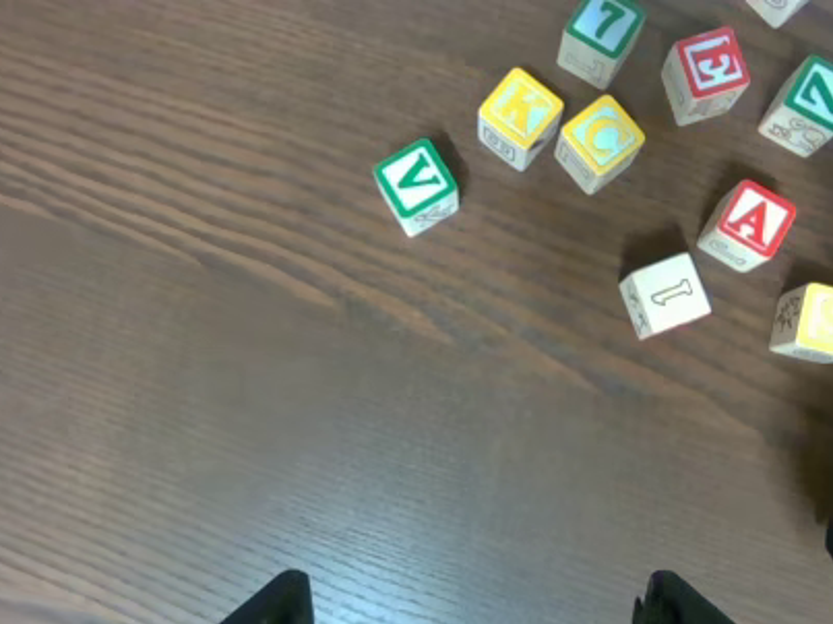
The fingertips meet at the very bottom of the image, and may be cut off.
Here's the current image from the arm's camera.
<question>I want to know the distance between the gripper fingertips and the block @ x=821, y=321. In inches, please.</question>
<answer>approximately 10.7 in</answer>
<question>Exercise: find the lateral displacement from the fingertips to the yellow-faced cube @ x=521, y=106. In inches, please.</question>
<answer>1.0 in right</answer>
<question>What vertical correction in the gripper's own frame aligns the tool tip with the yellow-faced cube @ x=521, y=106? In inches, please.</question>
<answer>1.8 in up</answer>
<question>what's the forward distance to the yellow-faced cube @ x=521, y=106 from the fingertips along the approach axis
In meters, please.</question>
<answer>approximately 0.268 m</answer>
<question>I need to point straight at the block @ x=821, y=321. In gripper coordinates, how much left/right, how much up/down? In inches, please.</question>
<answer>6.4 in right / 1.6 in down</answer>
